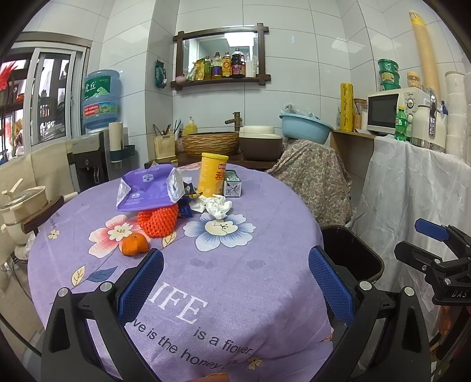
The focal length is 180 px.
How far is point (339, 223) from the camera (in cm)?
99.1
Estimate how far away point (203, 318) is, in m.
0.170
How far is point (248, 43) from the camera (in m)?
1.038
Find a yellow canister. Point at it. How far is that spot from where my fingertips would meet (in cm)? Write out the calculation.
Where the fingertips would meet: pixel (236, 244), depth ≈ 13.1 cm
Yellow canister: pixel (211, 171), depth ≈ 44.0 cm
Forward = object depth - fingertip depth = 44.0 - 13.1 = 30.9 cm
Right of the fingertips ≈ -6.0 cm
Down from the fingertips ≈ -9.8 cm
Straight-line distance = sqrt(forward^2 + right^2 + down^2) = sqrt(30.9^2 + (-6.0)^2 + (-9.8)^2) = 33.0 cm
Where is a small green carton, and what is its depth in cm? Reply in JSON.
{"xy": [232, 184], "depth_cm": 47.2}
